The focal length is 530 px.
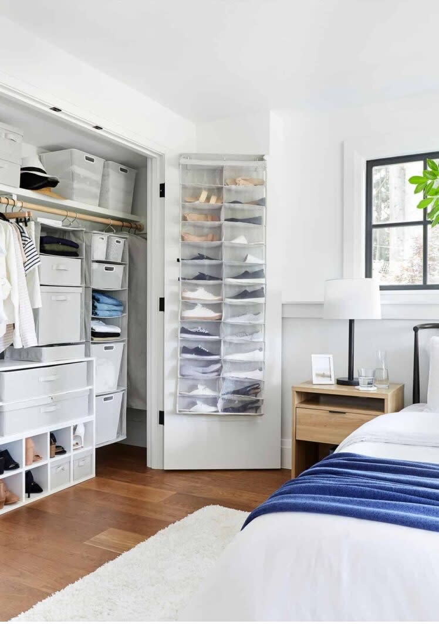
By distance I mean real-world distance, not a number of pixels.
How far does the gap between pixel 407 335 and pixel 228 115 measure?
201cm

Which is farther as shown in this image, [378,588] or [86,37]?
[86,37]

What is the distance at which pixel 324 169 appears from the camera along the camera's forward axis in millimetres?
3752

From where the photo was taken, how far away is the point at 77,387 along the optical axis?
3.50 meters

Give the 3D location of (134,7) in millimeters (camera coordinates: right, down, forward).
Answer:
(-404, -1440, 2488)

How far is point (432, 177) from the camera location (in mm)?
2139

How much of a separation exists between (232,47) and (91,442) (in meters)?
2.62

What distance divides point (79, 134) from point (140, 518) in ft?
8.21

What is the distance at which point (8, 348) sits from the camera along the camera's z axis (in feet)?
11.4

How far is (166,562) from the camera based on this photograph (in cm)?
233

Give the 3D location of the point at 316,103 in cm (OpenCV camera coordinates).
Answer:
(66, -143, 361)

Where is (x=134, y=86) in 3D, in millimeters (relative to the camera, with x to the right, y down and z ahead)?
(-548, -1447, 3373)

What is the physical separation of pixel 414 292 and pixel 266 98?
1.63 metres

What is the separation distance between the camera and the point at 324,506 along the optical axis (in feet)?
4.58

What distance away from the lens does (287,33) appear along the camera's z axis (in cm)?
269

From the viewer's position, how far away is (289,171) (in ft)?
12.7

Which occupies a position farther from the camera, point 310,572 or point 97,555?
point 97,555

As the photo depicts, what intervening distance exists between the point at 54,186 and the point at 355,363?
2395 mm

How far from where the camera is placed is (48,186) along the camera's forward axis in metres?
3.54

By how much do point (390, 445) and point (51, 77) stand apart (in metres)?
2.50

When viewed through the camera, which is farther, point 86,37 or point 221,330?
point 221,330

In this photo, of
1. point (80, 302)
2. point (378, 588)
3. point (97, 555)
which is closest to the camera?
point (378, 588)

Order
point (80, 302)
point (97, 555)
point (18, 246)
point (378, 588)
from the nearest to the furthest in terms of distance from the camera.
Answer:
point (378, 588) < point (97, 555) < point (18, 246) < point (80, 302)
